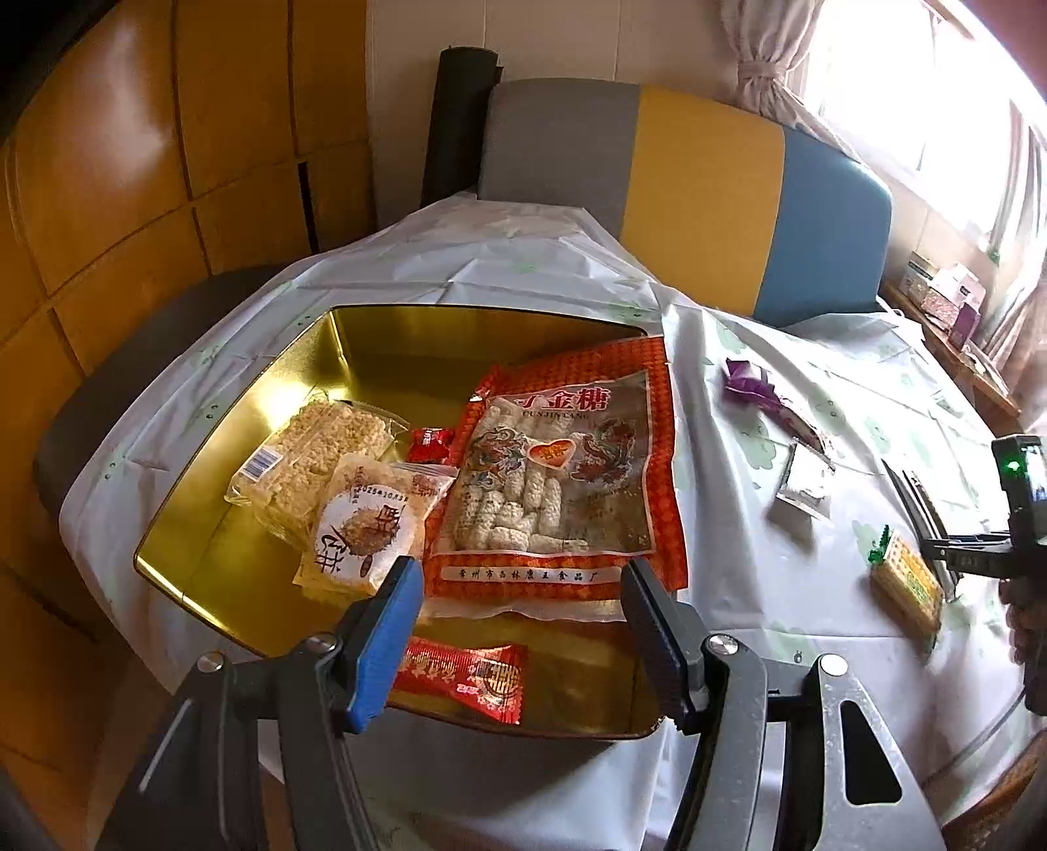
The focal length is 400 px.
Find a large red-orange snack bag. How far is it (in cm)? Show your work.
Pixel: (561, 447)
Endpoints: (455, 483), (671, 464)
Size in the image = √((671 - 455)² + (483 - 464)²) = 217 px
Physical size ≈ 11.7 cm
Distance from the camera = focal length × physical size / size in the image = 400 × 11.7 / 217 = 21.6 cm
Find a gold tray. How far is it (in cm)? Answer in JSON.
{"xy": [416, 361], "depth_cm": 32.9}
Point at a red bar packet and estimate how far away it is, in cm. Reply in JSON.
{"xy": [485, 681], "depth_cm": 15.3}
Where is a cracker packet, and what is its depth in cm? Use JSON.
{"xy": [285, 476], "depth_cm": 21.9}
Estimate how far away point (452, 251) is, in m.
0.500
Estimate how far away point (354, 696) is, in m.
0.059
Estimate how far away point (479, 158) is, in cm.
86.3
